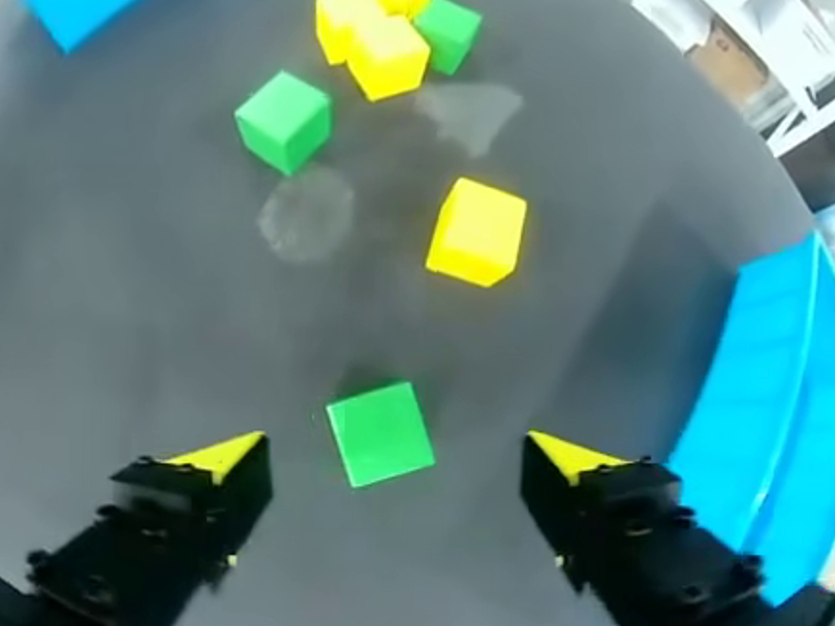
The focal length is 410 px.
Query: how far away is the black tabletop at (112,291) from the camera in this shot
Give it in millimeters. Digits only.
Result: 149
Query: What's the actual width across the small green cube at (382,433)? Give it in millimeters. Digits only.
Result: 29
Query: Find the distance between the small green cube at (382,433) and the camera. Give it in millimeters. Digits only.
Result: 124
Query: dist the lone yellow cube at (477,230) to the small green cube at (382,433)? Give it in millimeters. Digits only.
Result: 80
